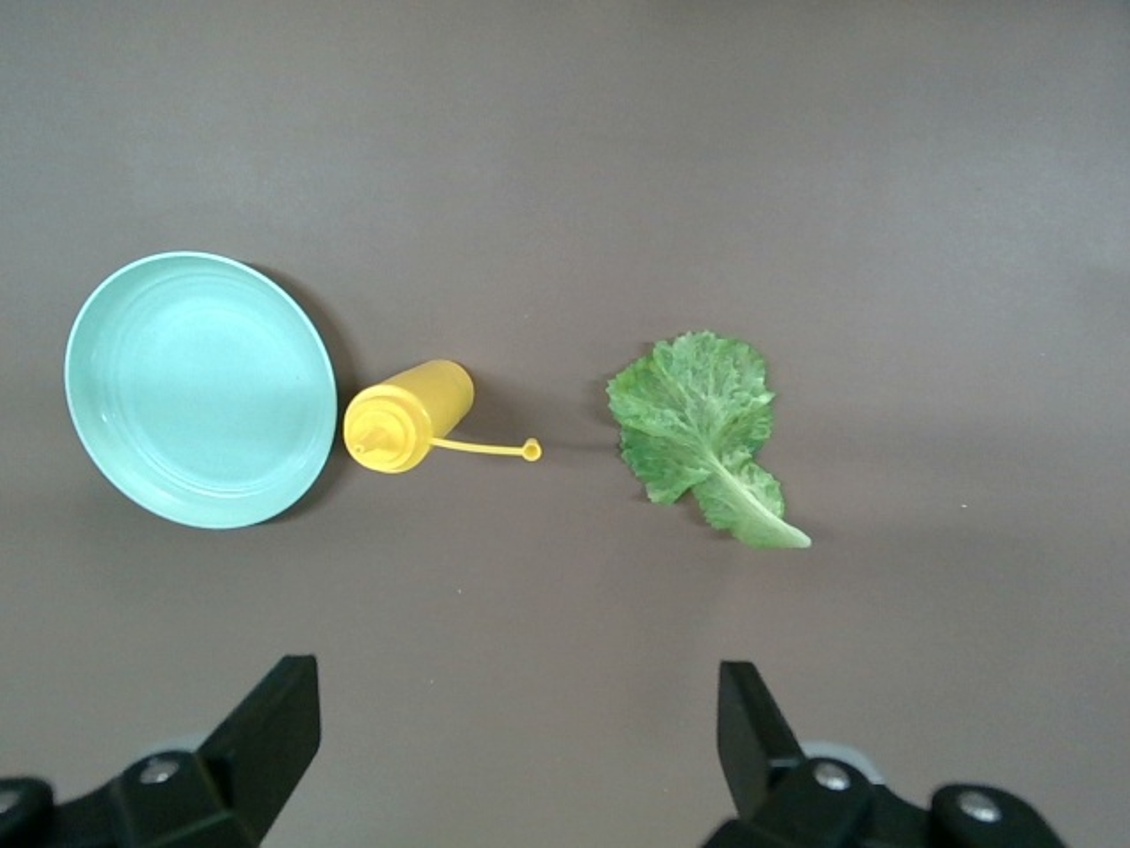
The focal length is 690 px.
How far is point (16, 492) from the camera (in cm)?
53.4
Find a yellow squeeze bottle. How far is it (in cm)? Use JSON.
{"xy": [401, 416], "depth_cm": 35.2}
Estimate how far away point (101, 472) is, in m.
0.527
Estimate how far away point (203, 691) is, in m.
0.562
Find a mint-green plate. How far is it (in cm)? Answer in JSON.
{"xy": [202, 396], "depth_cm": 50.4}
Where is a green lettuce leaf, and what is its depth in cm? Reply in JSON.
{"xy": [689, 405], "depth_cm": 47.3}
